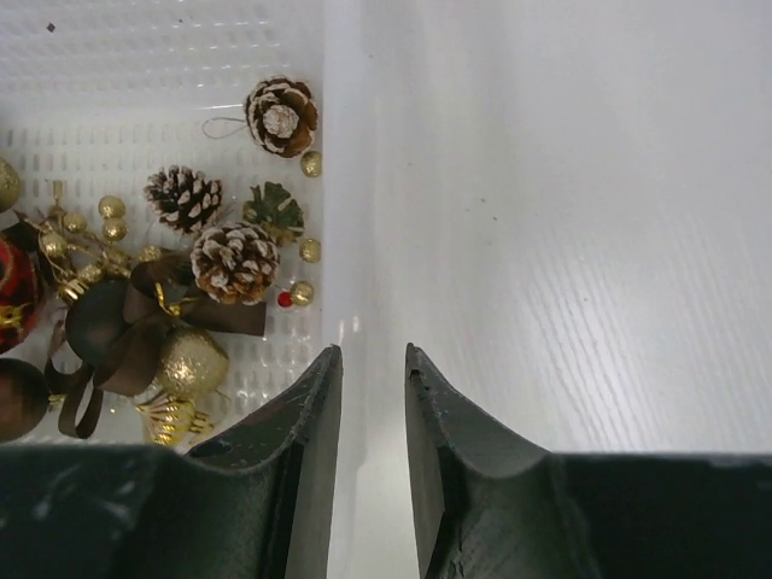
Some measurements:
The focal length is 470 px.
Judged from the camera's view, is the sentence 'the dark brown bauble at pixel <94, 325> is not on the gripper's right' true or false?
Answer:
true
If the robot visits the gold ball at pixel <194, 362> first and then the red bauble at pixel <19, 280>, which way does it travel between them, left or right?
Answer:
left
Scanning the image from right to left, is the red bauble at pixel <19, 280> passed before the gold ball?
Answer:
no
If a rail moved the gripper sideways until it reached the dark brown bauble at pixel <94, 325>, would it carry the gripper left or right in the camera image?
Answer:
left
